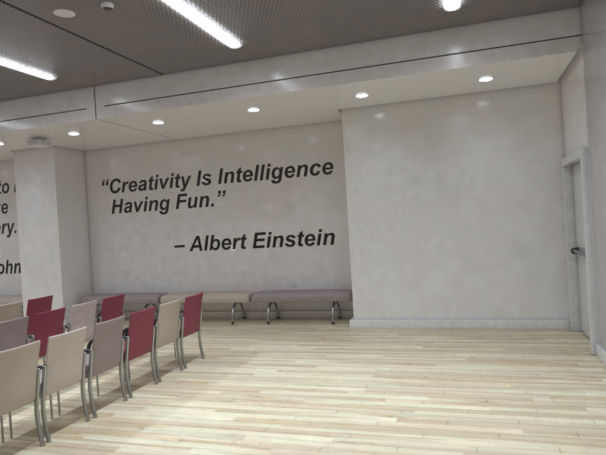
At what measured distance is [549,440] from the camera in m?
3.91

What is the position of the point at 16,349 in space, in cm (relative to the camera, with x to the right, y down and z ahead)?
(-223, 94, 408)

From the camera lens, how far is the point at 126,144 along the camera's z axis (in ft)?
34.5

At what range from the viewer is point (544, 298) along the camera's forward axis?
7.59 meters

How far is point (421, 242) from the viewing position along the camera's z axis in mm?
8098

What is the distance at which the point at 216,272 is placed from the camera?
1012 centimetres

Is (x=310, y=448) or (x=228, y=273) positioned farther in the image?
(x=228, y=273)

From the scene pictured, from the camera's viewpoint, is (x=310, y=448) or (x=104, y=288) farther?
(x=104, y=288)

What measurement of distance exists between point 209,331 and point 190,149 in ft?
11.8

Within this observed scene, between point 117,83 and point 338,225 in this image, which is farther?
point 338,225

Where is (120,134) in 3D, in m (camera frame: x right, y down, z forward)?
(-3.27, -1.67, 9.41)

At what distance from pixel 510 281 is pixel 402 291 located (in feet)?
5.22

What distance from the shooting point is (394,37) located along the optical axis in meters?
6.63

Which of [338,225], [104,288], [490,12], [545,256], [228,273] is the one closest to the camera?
[490,12]

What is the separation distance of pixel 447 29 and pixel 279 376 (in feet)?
15.2

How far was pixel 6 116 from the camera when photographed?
8546mm

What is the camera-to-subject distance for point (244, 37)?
249 inches

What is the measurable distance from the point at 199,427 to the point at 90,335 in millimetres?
2863

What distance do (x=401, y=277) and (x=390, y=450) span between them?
448 cm

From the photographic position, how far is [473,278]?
25.8ft

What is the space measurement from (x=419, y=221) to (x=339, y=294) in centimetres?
184

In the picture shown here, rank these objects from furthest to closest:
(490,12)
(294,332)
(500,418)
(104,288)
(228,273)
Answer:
(104,288), (228,273), (294,332), (490,12), (500,418)

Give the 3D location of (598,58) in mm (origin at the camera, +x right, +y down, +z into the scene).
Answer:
(3006, -1720, 5347)
